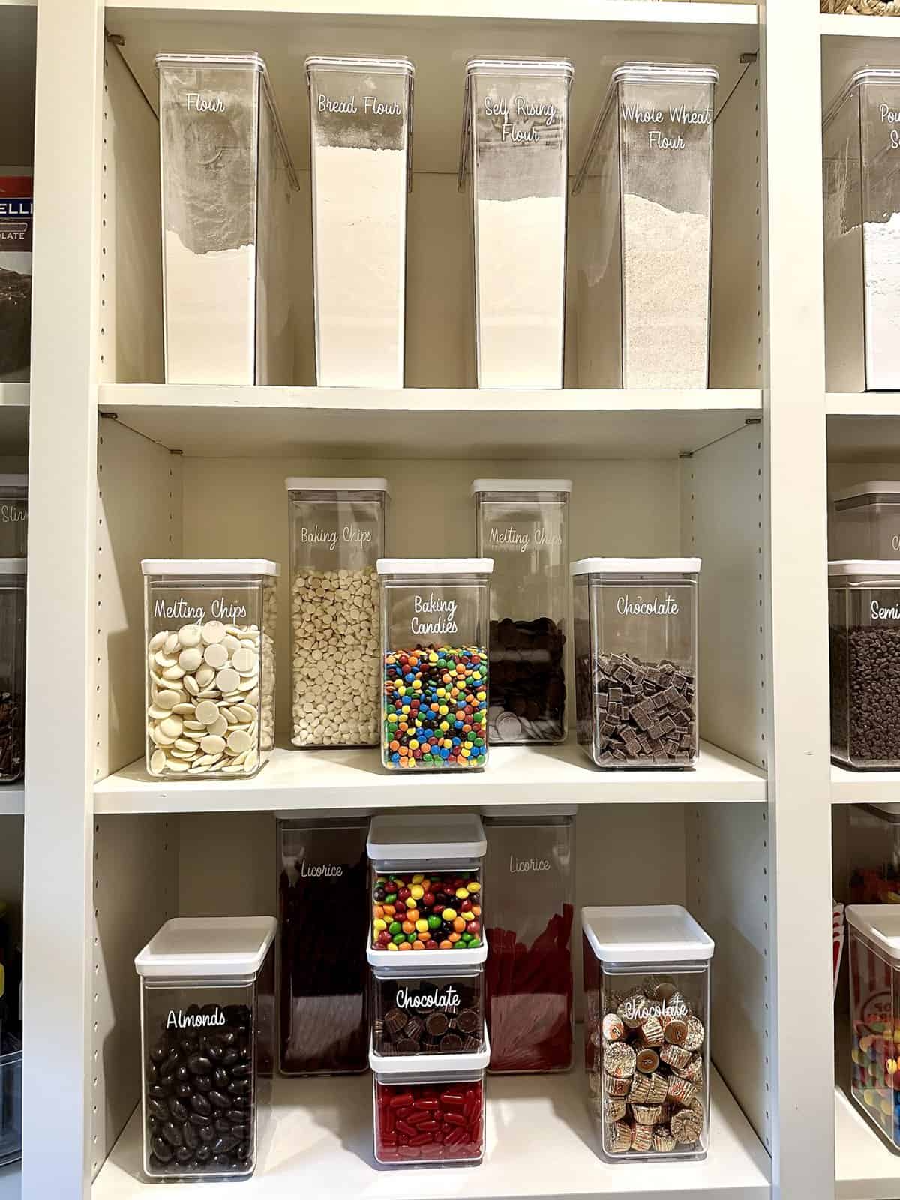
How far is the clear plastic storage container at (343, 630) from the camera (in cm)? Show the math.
Endpoints: (336, 479), (336, 749)
Actual span ≈ 37.9 cm
Apparent span = 749 − 479 = 270 px
Focal length ≈ 790 px
Depth = focal length × actual span ÷ apparent span = 790 × 37.9 ÷ 270 = 110.9 cm
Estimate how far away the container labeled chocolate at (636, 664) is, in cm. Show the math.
Endpoints: (636, 559), (636, 770)
Actual span ≈ 26.7 cm
Apparent span = 770 − 559 = 211 px
Depth = focal length × actual span ÷ apparent span = 790 × 26.7 ÷ 211 = 100.0 cm
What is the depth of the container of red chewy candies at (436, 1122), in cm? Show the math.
Endpoints: (374, 1122), (485, 1122)
Actual span ≈ 13.4 cm
Apparent span = 485 − 374 = 111 px
Depth = focal length × actual span ÷ apparent span = 790 × 13.4 ÷ 111 = 95.4 cm
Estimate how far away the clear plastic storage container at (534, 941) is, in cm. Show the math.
Endpoints: (527, 808), (527, 1073)
Actual span ≈ 37.5 cm
Apparent span = 1073 − 808 = 265 px
Depth = focal length × actual span ÷ apparent span = 790 × 37.5 ÷ 265 = 111.8 cm
